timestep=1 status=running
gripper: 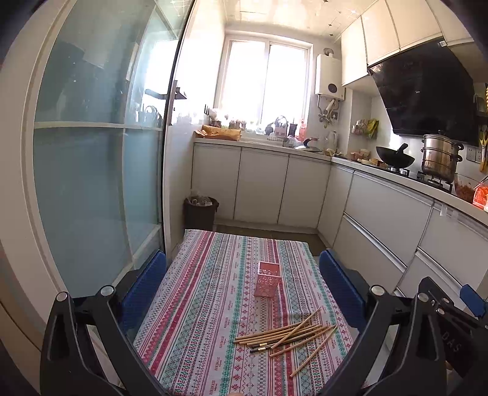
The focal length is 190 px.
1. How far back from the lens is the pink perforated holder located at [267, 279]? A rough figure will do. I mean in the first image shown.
543mm
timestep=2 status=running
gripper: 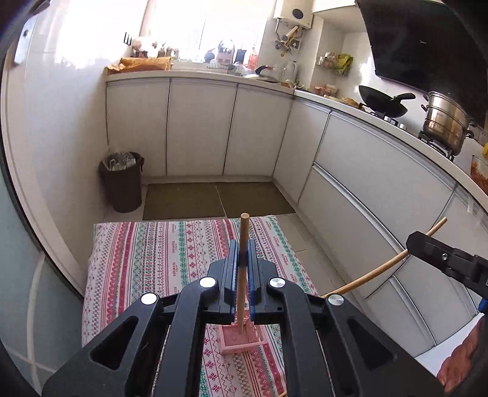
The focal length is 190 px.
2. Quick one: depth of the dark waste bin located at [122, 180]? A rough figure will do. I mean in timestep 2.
842mm
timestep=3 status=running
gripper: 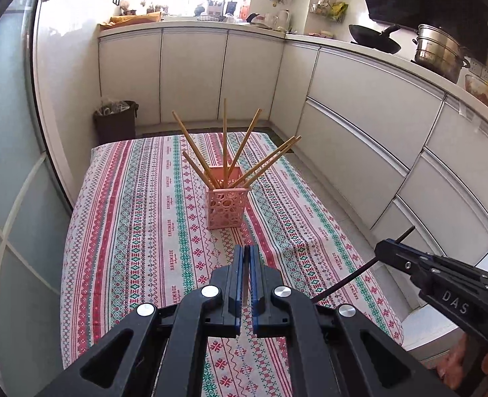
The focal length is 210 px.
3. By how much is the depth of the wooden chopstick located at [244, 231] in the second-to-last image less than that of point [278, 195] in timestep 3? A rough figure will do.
386mm
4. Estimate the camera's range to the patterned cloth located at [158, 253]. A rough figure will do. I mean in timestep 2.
454mm
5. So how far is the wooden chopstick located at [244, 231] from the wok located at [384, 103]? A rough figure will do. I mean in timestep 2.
1048mm
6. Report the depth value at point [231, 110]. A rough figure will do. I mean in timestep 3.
1372mm
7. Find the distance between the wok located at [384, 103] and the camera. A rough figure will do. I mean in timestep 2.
670mm
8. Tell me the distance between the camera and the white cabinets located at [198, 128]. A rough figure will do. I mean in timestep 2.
1082mm
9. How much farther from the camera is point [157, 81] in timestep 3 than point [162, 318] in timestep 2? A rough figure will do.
983mm
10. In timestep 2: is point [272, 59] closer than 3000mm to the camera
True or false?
true
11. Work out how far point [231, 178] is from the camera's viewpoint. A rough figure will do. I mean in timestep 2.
1394mm
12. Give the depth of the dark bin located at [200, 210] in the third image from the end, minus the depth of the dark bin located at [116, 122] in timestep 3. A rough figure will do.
482mm
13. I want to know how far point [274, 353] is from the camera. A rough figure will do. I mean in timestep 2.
303mm
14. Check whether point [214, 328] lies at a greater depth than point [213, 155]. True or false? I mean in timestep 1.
false
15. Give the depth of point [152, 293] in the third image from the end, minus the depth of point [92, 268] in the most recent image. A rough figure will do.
-194mm
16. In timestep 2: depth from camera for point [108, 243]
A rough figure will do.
424mm
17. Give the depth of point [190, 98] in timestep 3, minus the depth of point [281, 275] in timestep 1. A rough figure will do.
519mm
